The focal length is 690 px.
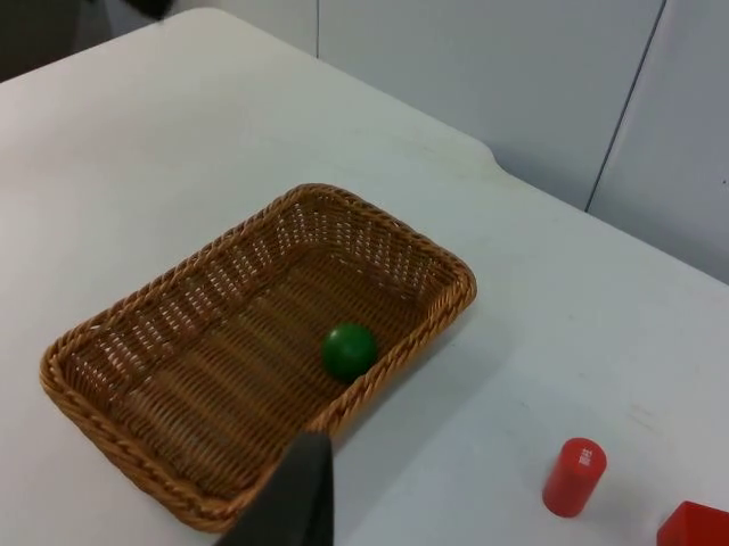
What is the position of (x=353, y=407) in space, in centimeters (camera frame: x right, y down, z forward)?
(-0.7, 7.9, 47.2)

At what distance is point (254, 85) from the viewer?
0.865 metres

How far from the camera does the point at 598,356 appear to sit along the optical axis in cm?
59.4

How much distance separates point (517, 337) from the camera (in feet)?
1.978

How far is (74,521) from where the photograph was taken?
0.463 metres

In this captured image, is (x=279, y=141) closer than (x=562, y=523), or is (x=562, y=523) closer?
(x=562, y=523)

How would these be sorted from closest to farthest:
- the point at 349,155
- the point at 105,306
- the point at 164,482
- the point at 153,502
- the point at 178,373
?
1. the point at 164,482
2. the point at 153,502
3. the point at 178,373
4. the point at 105,306
5. the point at 349,155

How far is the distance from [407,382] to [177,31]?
64.4 cm

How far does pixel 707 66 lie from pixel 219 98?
20.73 inches

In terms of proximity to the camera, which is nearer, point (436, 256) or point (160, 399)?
point (160, 399)

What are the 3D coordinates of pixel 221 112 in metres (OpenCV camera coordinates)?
(-0.166, -0.213, 0.817)

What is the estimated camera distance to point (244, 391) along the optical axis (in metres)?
0.531

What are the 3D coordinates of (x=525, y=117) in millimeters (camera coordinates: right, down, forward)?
(177, -191, 760)

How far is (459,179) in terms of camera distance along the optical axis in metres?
0.759

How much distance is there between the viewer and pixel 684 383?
1.902ft

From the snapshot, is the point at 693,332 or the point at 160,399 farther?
the point at 693,332

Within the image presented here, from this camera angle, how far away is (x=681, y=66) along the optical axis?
62.0 cm

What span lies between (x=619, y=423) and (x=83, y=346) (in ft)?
1.333

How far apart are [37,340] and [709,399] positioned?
0.547 m

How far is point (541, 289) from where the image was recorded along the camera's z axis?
64.6 cm

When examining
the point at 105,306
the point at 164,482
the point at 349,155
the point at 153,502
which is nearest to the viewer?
the point at 164,482

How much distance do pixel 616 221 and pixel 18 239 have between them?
23.74 inches

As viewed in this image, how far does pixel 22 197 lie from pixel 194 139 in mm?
187
